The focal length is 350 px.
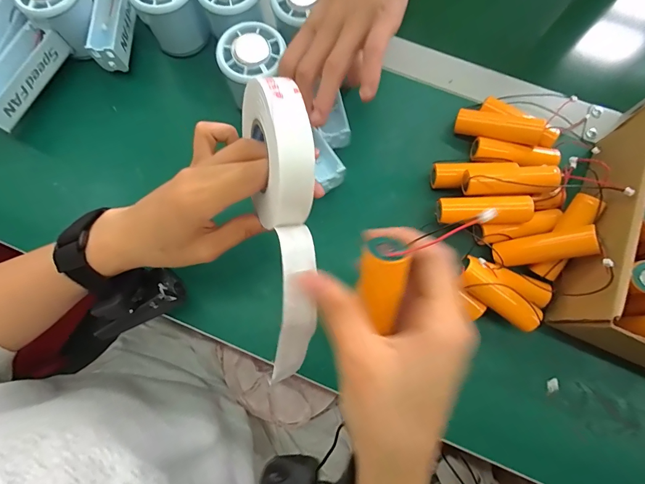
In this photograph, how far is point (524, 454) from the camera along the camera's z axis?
10.98 inches

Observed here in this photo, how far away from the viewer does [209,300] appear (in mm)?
310

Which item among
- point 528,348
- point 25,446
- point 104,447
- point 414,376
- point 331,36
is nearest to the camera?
point 414,376

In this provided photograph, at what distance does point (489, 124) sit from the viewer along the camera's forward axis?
12.51 inches

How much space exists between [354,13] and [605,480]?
15.83 inches

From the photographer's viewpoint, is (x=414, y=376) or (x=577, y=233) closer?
(x=414, y=376)

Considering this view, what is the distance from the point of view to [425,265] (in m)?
0.176

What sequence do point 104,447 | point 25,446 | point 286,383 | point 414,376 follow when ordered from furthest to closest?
point 286,383, point 104,447, point 25,446, point 414,376

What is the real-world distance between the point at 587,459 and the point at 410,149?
295 millimetres

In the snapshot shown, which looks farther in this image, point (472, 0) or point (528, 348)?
point (472, 0)

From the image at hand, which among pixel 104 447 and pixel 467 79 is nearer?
pixel 104 447

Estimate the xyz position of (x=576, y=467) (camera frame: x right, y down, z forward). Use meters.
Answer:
(0.198, 0.176, 0.277)

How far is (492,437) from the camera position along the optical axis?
0.280 m

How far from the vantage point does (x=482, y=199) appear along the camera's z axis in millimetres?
292

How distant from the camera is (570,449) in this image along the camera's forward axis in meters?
0.280

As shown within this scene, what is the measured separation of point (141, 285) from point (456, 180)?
269 mm

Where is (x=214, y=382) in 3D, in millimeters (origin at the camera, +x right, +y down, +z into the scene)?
(-133, 173, 436)

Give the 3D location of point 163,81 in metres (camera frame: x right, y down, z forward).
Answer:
(-0.160, -0.161, 0.356)

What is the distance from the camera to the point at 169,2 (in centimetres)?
30.5

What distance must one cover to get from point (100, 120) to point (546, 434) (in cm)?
48.8

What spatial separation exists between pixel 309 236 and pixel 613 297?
0.675 feet

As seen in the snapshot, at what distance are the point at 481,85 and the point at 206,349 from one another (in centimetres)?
43.1

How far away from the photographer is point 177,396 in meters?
0.349
